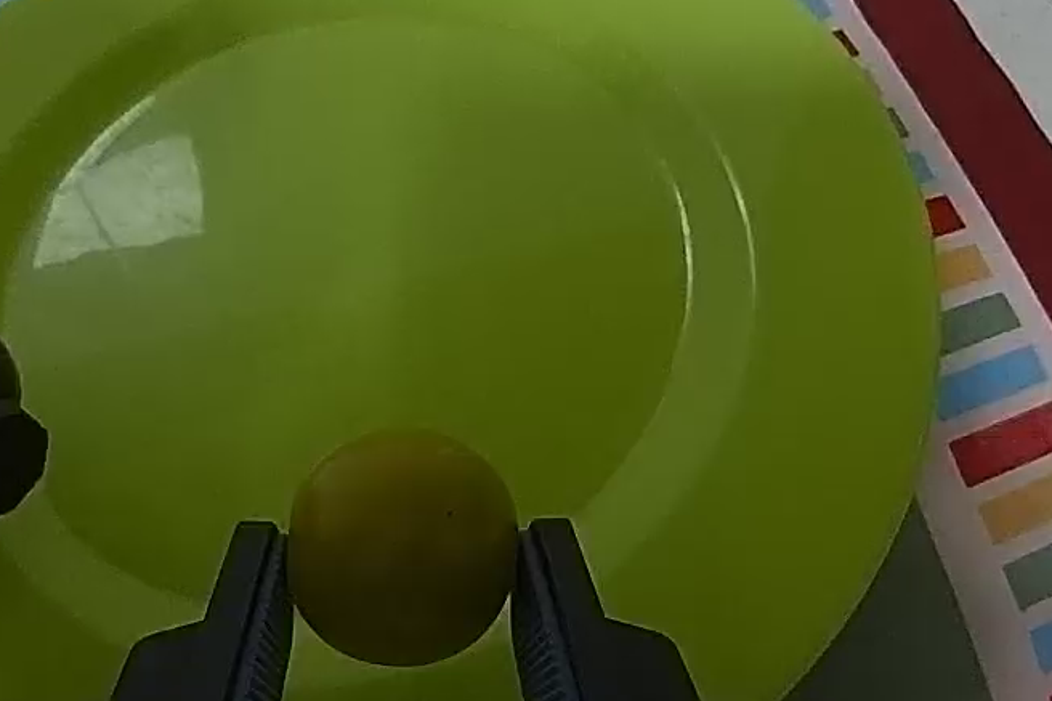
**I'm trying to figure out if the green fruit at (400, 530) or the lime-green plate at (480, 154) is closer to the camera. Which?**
the green fruit

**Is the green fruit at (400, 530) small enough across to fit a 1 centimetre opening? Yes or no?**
No.

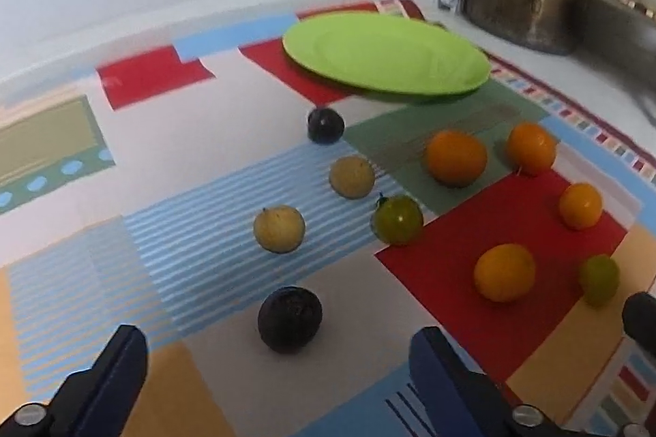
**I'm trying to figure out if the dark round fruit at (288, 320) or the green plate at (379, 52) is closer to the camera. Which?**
the dark round fruit

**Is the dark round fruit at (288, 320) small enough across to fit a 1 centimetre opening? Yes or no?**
No.

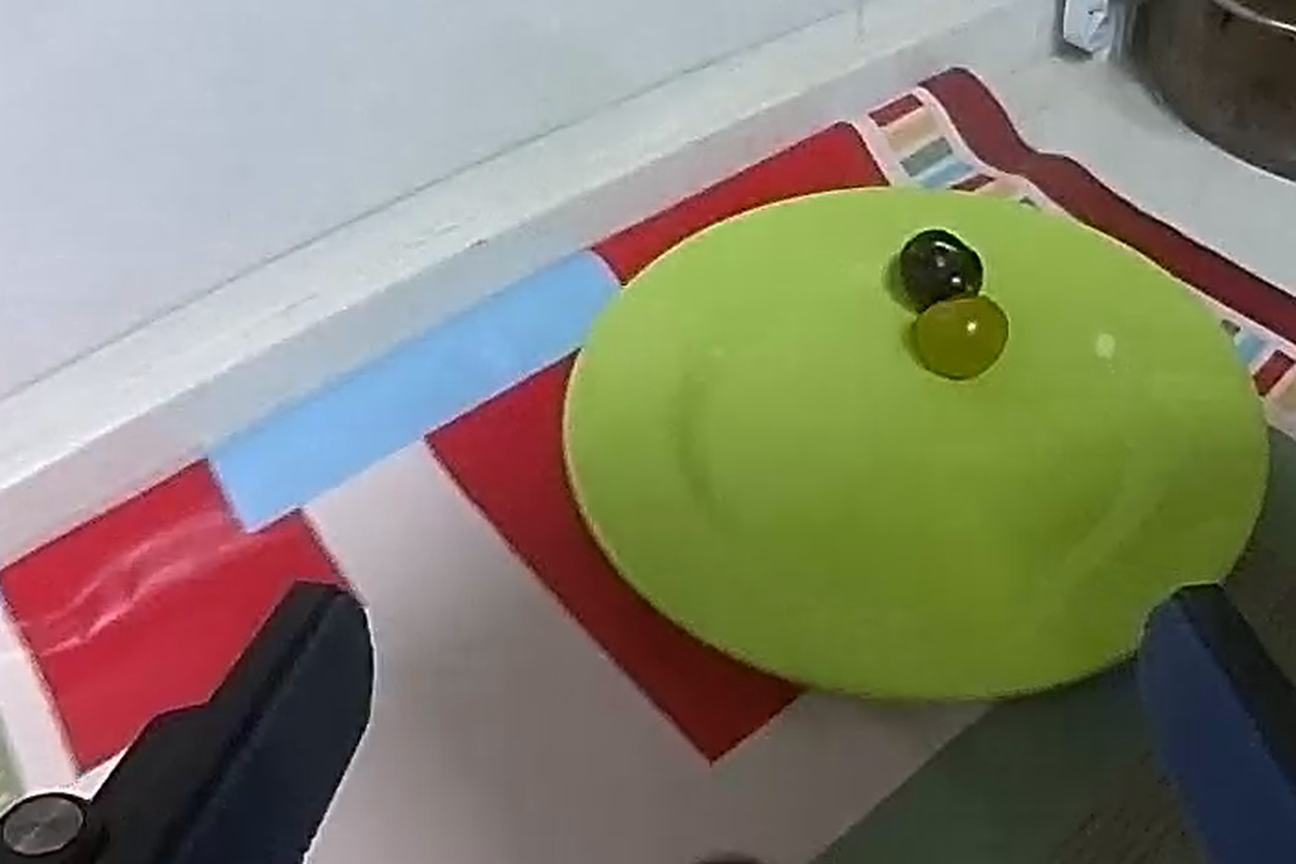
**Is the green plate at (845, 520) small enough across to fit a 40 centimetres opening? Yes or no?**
Yes.

